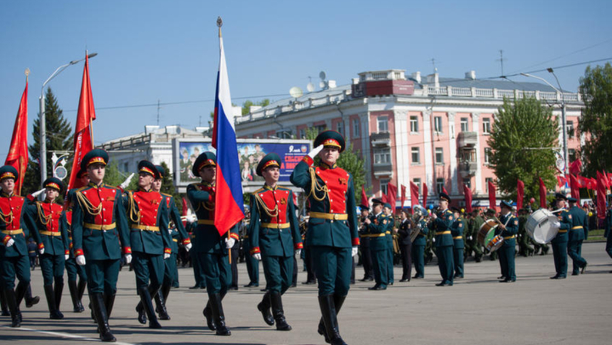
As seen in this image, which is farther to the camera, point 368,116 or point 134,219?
point 368,116

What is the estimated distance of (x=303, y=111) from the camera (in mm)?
70562

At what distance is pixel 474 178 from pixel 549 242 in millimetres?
51568

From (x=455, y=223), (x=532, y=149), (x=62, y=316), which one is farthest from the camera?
(x=532, y=149)

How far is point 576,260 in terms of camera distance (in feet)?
60.1

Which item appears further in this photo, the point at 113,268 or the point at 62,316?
the point at 62,316

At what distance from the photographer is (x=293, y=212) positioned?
10398 millimetres

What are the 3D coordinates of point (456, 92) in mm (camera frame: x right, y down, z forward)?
(12818, -6746, 68312)

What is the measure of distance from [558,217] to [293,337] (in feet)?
35.9

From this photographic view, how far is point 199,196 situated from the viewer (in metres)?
10.2

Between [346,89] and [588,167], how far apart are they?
2507cm

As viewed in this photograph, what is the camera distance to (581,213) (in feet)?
61.2

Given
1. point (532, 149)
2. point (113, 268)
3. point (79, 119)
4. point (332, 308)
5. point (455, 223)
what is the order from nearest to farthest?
point (332, 308)
point (113, 268)
point (79, 119)
point (455, 223)
point (532, 149)

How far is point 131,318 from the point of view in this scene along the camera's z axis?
12.4 metres

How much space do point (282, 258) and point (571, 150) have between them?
223 ft

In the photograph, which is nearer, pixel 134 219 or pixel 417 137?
pixel 134 219

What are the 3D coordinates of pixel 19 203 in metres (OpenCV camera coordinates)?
(-4.29, 0.47, 12.04)

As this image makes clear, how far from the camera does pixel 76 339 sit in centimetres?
966

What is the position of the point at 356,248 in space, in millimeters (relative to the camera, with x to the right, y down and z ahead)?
(553, 835, 8844)

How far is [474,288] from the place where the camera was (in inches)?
640

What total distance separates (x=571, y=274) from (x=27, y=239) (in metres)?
12.1

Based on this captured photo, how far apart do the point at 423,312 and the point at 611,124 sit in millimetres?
49761

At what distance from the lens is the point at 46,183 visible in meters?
13.3
